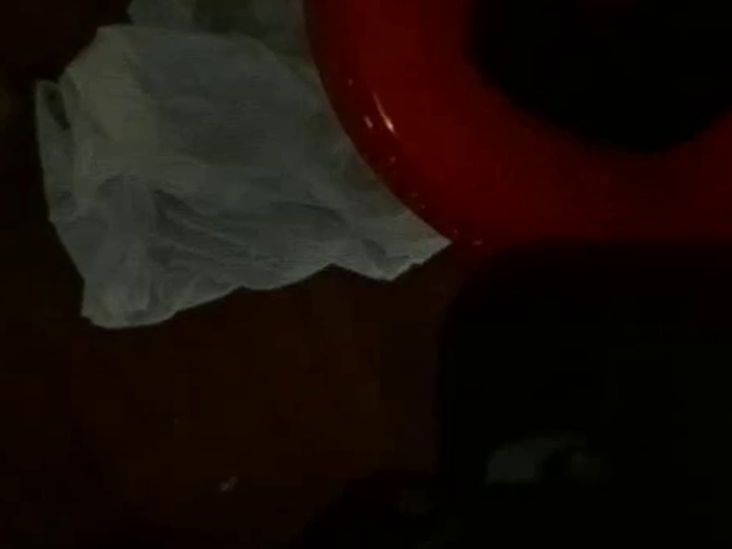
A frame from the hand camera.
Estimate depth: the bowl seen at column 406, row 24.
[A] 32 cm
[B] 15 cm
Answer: A
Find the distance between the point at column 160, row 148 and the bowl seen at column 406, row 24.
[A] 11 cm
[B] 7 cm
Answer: A
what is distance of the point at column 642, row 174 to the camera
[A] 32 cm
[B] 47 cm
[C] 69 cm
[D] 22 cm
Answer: A
